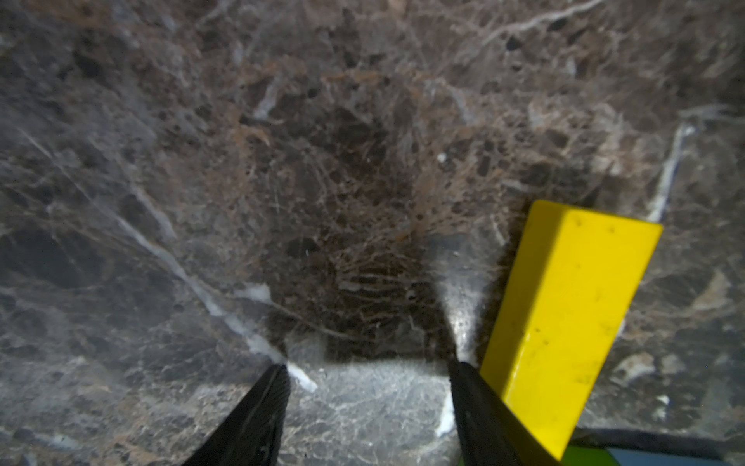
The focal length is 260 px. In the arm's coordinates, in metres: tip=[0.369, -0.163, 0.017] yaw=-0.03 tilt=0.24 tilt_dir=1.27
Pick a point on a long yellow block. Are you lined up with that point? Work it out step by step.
Long yellow block: pixel (586, 251)
Spot straight below the gripper: (366, 371)
Gap right in the image ≈ 0.060 m
Gap up in the image ≈ 0.048 m
Image right, in the arm's axes = (cos(yaw), sin(yaw)) = (cos(-0.03), sin(-0.03)) = (1.000, -0.030)
Image up, in the arm's axes = (-sin(yaw), cos(yaw)) = (0.030, 1.000)
Move = gap right × image right + gap up × image up = 0.060 × (1.000, -0.030) + 0.048 × (0.030, 1.000) = (0.061, 0.046) m
Target = tip + move = (0.369, -0.163) + (0.061, 0.046) = (0.430, -0.117) m
Distance to move = √(0.061² + 0.046²) = 0.076 m
Lined up (within 0.02 m)? 0.076 ≥ 0.02, so no
